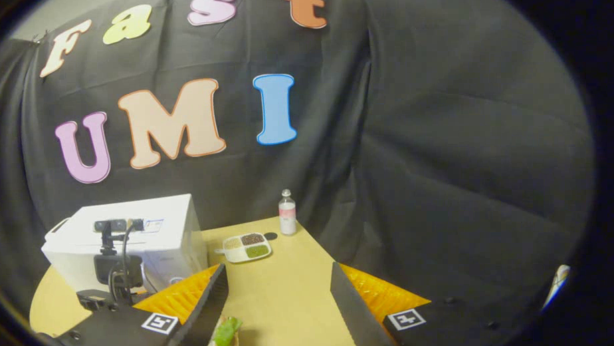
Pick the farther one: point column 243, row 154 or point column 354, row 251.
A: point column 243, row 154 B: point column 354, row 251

B

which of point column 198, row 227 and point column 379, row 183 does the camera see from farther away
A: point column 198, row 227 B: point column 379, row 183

B

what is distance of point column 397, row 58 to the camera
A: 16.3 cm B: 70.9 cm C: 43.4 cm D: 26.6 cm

B

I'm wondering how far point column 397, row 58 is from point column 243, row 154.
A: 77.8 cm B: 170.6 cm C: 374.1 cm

A

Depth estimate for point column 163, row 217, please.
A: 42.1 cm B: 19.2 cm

A

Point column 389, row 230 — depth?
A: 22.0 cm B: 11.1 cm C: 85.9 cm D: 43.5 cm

C

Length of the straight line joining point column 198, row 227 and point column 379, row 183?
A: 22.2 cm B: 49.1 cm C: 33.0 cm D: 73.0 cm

D

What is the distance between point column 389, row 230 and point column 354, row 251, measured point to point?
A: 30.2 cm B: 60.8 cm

A

